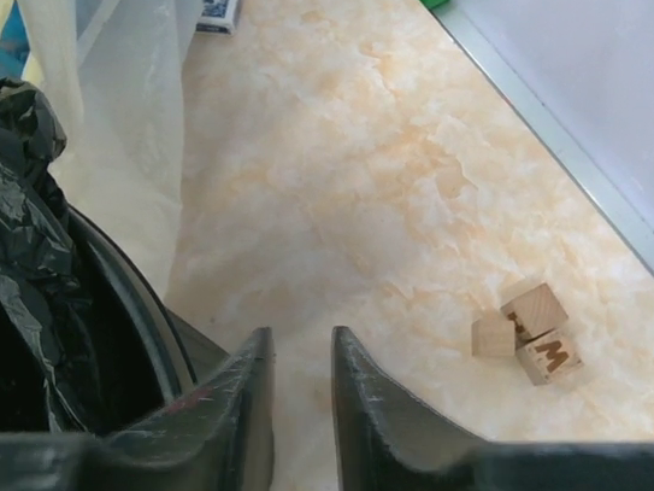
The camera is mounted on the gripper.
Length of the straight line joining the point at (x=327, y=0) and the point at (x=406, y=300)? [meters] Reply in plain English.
The straight-line distance between the point at (x=327, y=0) and the point at (x=406, y=300) is 0.288 meters.
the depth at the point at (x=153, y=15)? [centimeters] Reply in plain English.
From the viewpoint of this photo, the point at (x=153, y=15) is 38.9 centimeters away.
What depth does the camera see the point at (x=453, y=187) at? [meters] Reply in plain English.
The camera is separated from the point at (x=453, y=187) by 0.429 meters.
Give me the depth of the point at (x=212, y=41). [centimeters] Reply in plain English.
Measured from the camera, the point at (x=212, y=41) is 48.4 centimeters away.
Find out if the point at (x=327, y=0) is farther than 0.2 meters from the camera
yes
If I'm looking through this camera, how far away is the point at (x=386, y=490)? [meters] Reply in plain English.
The point at (x=386, y=490) has a depth from the camera of 0.063 meters.
